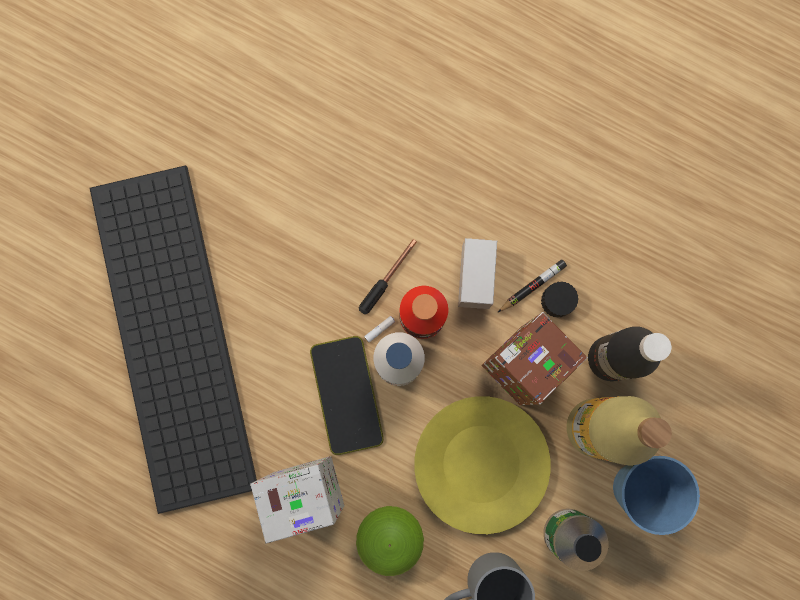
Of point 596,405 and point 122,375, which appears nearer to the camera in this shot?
point 596,405

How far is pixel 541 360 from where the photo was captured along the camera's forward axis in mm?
1092

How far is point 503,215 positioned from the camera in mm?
1302

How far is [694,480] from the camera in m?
1.16

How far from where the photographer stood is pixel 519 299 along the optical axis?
127.8 cm

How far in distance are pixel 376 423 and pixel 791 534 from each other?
0.55m

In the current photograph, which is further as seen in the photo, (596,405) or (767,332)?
(767,332)

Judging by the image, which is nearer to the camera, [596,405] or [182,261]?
[596,405]

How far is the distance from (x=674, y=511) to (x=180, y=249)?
70.4 cm

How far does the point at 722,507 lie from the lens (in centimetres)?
126.0

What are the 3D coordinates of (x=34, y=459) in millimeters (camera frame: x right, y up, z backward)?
(-471, -205, -1265)

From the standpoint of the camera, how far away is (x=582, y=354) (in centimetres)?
109.3

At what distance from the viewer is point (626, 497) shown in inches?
49.48

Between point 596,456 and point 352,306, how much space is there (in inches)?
14.40

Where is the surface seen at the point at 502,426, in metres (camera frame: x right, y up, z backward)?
(0.132, -0.163, -1.264)

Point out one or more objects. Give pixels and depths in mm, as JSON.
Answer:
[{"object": "cup", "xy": [658, 494], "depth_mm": 1257}, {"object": "plate", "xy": [482, 465], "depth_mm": 1261}]

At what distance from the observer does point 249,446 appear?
4.149 feet

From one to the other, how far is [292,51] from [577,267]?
0.48 metres
